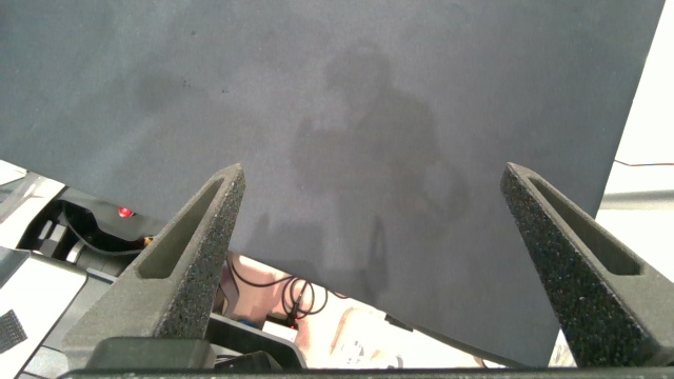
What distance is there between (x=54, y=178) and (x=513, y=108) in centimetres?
41.6

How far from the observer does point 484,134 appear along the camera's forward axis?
0.334 meters

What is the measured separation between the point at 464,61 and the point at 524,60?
0.065 m

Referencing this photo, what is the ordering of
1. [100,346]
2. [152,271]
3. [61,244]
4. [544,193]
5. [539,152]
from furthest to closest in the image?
[61,244] → [539,152] → [544,193] → [152,271] → [100,346]

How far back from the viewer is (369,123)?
1.041 ft

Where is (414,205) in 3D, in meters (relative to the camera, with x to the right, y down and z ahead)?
(0.068, 0.015, 0.320)

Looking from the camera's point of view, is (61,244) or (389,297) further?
(61,244)

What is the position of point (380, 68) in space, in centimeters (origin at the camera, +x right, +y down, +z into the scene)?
(3.7, -11.4, 32.1)

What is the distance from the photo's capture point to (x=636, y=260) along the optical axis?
81 mm

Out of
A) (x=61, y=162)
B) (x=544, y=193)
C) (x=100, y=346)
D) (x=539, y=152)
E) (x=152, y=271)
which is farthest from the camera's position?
(x=539, y=152)

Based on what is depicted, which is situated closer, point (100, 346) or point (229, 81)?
point (100, 346)

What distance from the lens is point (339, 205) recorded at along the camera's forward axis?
0.310m

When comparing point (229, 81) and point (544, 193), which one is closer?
point (544, 193)

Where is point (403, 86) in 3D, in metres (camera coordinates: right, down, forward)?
(0.059, -0.098, 0.324)

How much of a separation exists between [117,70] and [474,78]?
1.061 ft

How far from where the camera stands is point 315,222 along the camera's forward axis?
1.003 feet

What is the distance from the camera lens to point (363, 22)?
0.321 m

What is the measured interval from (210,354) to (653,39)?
51.0 cm

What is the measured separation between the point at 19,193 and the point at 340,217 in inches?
33.53

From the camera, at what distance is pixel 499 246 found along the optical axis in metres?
0.331

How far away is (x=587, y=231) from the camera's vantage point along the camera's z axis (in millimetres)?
92

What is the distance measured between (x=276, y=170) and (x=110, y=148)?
0.452 feet

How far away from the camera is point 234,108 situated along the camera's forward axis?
0.299 m
